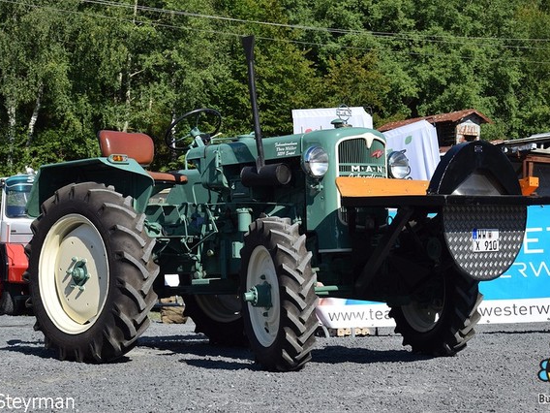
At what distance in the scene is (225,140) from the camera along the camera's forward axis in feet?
33.2

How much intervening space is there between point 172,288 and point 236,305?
1101mm

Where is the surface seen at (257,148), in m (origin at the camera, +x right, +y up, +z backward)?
(-0.17, 0.54, -9.34)

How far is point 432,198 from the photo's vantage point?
7.92m

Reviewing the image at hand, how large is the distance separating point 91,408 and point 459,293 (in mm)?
4028

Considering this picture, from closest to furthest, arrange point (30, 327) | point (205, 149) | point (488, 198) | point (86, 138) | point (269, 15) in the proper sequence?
point (488, 198)
point (205, 149)
point (30, 327)
point (86, 138)
point (269, 15)

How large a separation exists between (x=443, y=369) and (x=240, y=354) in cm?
259

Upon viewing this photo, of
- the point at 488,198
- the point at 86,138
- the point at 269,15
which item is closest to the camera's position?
the point at 488,198

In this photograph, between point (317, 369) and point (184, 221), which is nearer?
point (317, 369)

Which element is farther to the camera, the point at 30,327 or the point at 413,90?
the point at 413,90

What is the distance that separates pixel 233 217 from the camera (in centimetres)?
973

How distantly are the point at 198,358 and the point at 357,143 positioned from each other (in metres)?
2.56

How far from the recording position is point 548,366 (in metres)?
7.10

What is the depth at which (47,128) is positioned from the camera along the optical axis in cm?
3893

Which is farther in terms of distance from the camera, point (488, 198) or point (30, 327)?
point (30, 327)

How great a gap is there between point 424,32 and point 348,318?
43782 millimetres

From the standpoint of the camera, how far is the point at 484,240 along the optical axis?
8326 mm

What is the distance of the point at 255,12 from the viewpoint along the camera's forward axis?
1792 inches

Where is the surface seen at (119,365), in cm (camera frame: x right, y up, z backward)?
(-139, -141, -884)

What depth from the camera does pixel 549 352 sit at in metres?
9.67

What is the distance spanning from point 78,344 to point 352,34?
44.2m

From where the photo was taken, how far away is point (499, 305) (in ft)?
46.5

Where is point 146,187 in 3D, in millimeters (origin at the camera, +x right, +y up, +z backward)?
(-1275, 188, -9836)
